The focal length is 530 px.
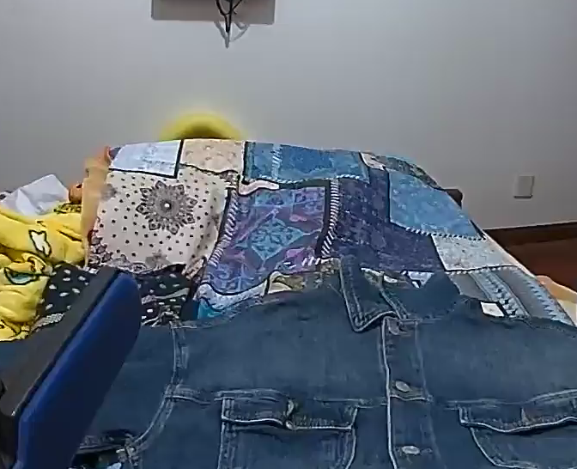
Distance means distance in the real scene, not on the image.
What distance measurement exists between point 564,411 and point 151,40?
1610 mm

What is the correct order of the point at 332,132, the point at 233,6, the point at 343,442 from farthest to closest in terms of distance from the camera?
the point at 332,132, the point at 233,6, the point at 343,442

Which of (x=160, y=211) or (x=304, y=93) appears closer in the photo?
(x=160, y=211)

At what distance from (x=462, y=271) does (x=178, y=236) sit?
1.560ft

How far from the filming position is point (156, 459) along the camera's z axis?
441 mm

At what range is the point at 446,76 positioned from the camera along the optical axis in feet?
5.80

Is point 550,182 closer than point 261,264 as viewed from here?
No

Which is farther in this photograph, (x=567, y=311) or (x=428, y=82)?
(x=428, y=82)

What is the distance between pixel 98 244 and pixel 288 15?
3.742ft

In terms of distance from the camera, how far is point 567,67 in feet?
5.86

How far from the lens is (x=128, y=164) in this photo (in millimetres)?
954

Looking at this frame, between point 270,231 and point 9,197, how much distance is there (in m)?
0.71

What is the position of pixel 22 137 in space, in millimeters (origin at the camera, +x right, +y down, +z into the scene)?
(-978, -301, 1736)

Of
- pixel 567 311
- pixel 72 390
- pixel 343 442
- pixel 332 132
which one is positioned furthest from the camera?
pixel 332 132

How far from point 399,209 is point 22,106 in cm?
140.9

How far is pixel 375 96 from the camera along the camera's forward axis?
70.27 inches

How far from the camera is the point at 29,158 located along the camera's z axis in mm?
1772

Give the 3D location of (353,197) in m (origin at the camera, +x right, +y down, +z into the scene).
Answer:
(0.117, -0.066, 0.948)

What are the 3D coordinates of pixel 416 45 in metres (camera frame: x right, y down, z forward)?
(0.440, -0.650, 1.714)

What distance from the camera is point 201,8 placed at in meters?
1.61

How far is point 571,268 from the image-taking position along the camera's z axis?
186.6 cm

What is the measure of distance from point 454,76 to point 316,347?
147.9cm

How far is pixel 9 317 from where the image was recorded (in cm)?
62.4
